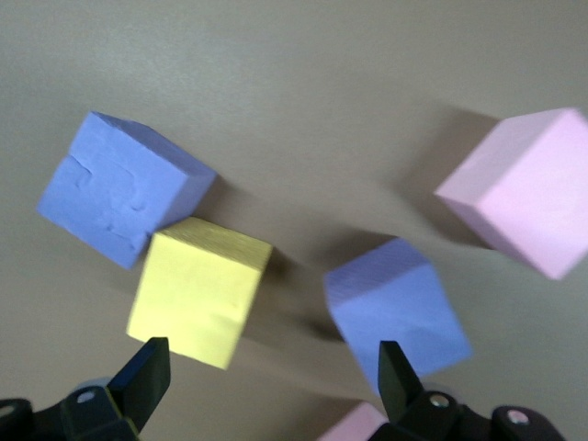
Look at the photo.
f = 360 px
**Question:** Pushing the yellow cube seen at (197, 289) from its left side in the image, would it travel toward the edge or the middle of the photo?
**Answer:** the middle

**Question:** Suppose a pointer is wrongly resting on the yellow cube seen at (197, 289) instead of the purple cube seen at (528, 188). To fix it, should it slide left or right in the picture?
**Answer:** right

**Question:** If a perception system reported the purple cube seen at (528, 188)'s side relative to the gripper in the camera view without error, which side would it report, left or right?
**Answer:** right

